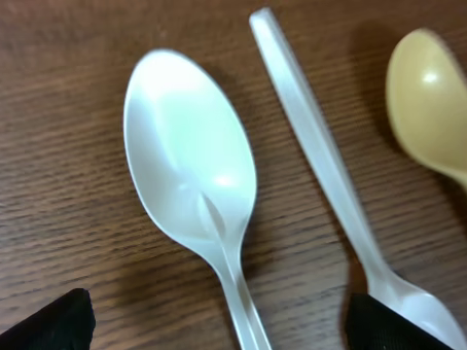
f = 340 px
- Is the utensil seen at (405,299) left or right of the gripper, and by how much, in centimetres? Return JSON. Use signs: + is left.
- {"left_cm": -6.7}
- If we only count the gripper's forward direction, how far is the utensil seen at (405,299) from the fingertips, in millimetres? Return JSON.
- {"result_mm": 20}
